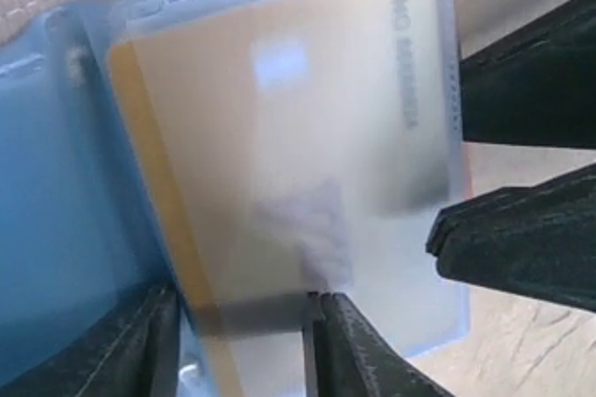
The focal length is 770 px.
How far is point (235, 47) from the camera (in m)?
0.13
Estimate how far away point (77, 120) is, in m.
0.13
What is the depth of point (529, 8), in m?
0.19
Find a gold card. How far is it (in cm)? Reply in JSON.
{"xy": [281, 97], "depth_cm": 13.7}
